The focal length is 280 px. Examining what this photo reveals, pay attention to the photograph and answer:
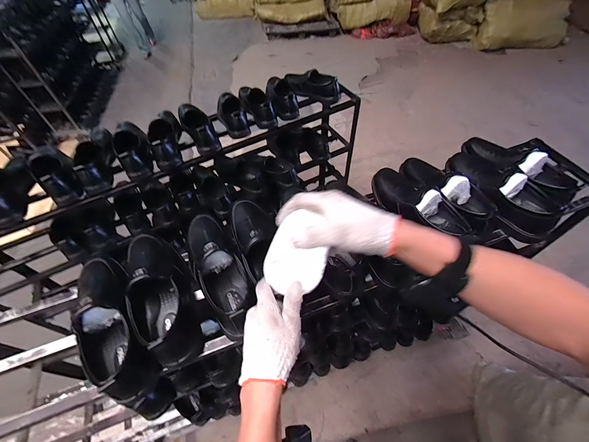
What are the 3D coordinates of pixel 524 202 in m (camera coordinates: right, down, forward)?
(0.537, -0.044, 0.643)

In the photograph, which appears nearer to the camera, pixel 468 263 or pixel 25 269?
pixel 468 263

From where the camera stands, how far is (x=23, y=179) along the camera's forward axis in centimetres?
84.9

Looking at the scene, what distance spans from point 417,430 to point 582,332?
4.566 ft

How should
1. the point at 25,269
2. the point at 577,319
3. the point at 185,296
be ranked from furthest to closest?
the point at 25,269
the point at 185,296
the point at 577,319

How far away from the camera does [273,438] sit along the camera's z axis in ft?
1.064

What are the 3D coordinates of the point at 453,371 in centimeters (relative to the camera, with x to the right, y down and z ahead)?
(85.5, 80.7, 148.3)

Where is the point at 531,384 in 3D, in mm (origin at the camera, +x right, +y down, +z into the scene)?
(1123, 776, 1310)

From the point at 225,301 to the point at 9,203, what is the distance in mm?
776

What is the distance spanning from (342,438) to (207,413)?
863 mm

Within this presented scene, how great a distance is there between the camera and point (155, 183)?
1120 mm

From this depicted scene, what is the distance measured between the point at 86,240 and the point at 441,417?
67.91 inches

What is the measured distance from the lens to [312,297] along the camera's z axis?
547 mm

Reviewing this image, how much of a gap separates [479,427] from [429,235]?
1433 millimetres

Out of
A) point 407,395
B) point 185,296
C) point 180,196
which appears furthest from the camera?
point 407,395

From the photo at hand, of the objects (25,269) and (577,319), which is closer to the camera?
(577,319)

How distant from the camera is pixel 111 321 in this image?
1.627 feet

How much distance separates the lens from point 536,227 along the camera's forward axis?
0.581 meters

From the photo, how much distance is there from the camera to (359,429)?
1345mm

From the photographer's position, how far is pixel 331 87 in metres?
1.047

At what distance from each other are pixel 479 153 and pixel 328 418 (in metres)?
1.372

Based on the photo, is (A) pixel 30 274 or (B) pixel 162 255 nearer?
(B) pixel 162 255

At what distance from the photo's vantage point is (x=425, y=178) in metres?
0.664
